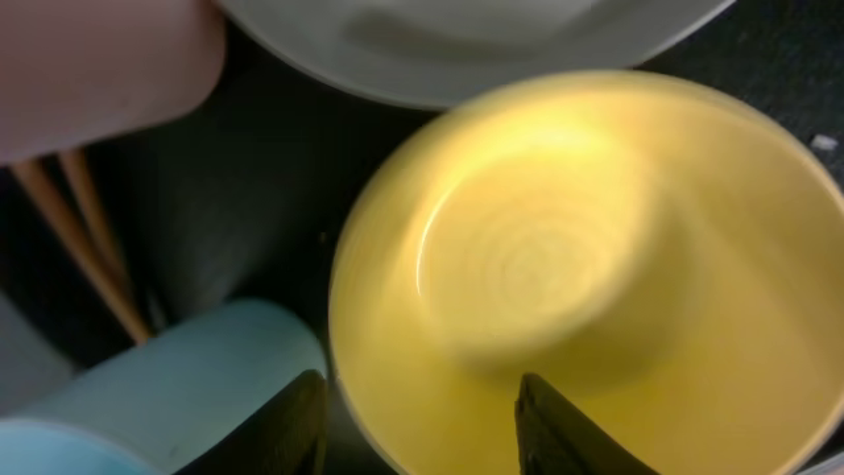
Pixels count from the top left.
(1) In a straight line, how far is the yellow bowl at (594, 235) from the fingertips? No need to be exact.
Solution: 8 cm
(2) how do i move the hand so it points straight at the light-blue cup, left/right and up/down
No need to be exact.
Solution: 6 cm left and 1 cm down
